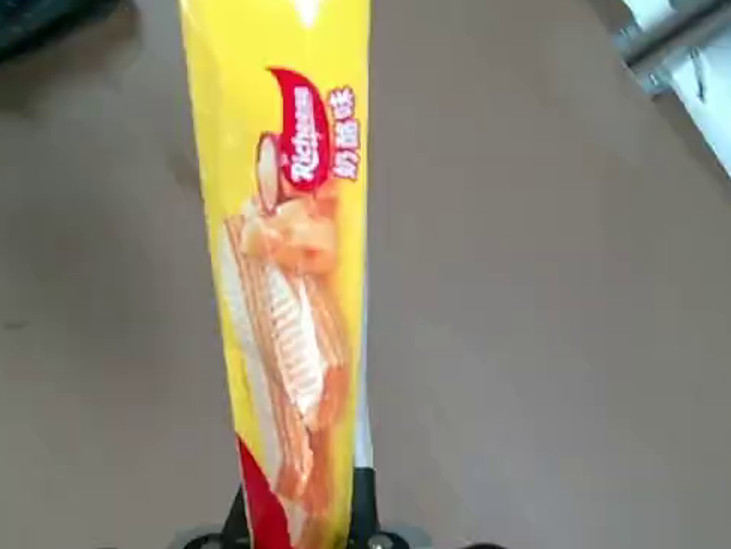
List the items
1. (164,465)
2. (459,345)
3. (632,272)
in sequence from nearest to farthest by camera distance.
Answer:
(164,465), (459,345), (632,272)

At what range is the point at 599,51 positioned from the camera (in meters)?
0.629

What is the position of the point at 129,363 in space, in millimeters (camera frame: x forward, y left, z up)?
(519, 215, -81)

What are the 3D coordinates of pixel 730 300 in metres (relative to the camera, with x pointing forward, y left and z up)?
(0.637, -0.394, -0.029)

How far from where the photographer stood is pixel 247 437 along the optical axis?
113 millimetres

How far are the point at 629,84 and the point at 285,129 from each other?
0.633 metres

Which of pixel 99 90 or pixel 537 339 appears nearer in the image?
pixel 99 90

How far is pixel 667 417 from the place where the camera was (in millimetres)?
613

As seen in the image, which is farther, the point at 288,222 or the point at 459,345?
the point at 459,345

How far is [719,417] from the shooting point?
2.049 ft

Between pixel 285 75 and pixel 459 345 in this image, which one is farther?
pixel 459 345

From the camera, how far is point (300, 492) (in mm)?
110

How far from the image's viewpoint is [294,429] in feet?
0.359

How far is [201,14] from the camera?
9.6 cm

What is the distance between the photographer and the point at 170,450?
51.9 cm

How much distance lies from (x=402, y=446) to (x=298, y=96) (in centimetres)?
50.1

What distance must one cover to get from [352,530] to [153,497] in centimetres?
46.5

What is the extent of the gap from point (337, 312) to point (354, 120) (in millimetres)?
36

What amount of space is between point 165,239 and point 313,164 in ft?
1.517

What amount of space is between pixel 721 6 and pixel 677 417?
0.402 meters

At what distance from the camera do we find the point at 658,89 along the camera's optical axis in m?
0.635

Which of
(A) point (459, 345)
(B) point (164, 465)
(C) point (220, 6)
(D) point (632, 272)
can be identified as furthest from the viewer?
(D) point (632, 272)

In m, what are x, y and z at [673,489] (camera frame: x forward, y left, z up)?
(0.609, -0.322, -0.225)
